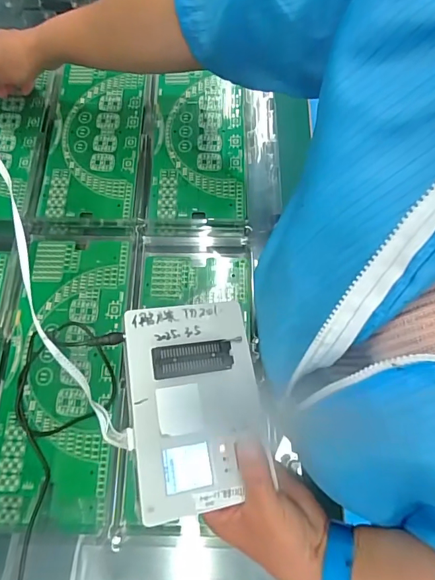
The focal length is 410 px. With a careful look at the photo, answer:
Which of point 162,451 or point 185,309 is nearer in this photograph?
point 162,451

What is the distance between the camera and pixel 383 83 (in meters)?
0.195

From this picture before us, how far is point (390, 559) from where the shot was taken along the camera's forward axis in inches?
13.17

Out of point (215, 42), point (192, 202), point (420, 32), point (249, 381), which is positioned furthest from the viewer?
point (192, 202)

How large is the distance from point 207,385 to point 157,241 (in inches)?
7.26

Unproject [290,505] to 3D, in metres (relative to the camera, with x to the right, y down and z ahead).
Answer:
(0.054, 0.158, 0.349)

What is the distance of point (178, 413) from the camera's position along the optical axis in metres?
0.345

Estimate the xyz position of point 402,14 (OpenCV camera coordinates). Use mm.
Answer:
(86, -128, 177)

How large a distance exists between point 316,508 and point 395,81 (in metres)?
0.318

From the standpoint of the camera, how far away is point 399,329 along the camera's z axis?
222 mm

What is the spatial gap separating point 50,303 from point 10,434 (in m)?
0.125

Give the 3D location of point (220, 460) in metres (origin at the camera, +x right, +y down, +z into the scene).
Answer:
(0.001, 0.127, 0.346)

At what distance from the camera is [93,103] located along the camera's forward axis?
1.630ft

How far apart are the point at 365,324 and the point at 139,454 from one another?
197 millimetres

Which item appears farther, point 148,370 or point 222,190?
point 222,190

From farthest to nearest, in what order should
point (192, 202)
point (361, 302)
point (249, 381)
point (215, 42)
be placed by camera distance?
point (192, 202)
point (249, 381)
point (215, 42)
point (361, 302)

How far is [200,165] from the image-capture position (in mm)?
488

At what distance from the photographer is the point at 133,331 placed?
1.164ft

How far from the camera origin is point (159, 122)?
0.495 meters

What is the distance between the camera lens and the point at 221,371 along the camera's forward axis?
1.199ft

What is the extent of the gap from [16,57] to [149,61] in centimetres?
15.4

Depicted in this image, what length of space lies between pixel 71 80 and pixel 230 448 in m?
0.469

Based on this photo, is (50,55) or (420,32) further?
(50,55)
